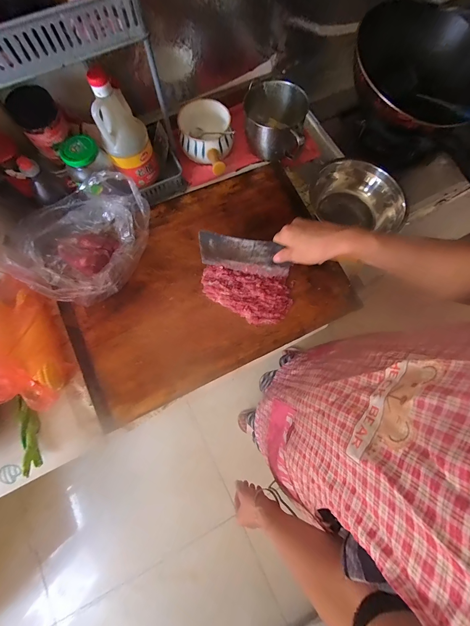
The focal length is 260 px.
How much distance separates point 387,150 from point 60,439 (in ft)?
3.174

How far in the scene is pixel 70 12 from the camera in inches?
11.28

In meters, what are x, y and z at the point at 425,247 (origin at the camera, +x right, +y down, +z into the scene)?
(0.241, -0.083, 0.323)

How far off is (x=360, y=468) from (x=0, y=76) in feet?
1.911

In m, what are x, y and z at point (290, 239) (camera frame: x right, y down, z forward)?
(0.081, -0.107, 0.372)

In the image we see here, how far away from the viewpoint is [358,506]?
22.9 cm

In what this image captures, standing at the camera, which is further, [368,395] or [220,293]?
[220,293]

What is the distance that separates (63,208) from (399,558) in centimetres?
62.8

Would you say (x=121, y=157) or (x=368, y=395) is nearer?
(x=368, y=395)

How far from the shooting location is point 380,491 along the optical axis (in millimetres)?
208

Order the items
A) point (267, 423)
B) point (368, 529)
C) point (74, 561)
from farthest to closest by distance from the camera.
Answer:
point (74, 561)
point (267, 423)
point (368, 529)

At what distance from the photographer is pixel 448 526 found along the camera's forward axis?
0.500 feet

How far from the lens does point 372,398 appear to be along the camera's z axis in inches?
10.58

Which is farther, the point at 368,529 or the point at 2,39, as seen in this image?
the point at 2,39

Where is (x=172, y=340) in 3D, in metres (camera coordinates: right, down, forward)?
(-0.116, 0.052, 0.478)

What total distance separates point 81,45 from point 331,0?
1.311 metres

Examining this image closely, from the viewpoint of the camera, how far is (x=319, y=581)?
0.913 feet

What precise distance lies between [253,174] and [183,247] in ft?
0.771

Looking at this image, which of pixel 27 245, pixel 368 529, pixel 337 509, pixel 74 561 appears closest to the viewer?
pixel 368 529

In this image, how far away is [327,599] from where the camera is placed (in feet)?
0.855

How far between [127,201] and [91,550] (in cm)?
163.7

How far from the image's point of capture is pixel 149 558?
120.8 centimetres

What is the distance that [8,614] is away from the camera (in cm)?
104.2
